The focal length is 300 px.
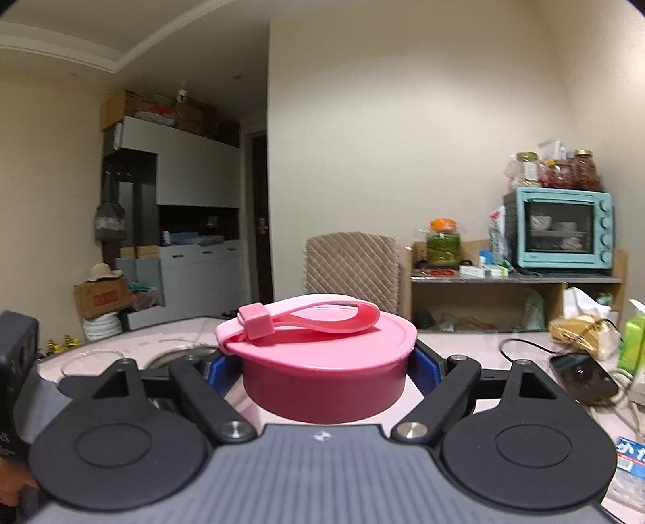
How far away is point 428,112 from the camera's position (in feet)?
3.83

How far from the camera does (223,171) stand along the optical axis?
9.413 ft

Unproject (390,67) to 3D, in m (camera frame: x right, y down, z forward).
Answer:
(0.328, -0.997, 1.193)

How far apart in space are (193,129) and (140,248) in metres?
1.19

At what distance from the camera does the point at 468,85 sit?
42.33 inches

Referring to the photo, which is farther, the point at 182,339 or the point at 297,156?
the point at 297,156

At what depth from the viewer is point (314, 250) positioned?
1.30 meters

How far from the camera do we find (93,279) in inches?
67.21

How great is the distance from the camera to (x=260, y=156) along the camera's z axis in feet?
10.23

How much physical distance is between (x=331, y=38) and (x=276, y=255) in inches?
49.14

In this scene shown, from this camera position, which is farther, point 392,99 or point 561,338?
point 392,99

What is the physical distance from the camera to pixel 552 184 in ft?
2.69

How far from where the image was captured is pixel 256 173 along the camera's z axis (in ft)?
10.39

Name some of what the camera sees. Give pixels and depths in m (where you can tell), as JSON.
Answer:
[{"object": "turquoise oven", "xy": [562, 228], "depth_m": 0.830}, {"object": "bench", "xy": [464, 347]}, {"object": "glass dish", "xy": [93, 361]}, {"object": "pink cap", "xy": [327, 363], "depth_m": 0.100}]

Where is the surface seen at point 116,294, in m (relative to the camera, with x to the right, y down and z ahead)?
(-1.492, 0.161, 1.785)

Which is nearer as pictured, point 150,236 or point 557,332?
point 557,332

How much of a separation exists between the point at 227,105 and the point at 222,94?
9.33 inches

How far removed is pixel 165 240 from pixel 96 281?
79.6cm
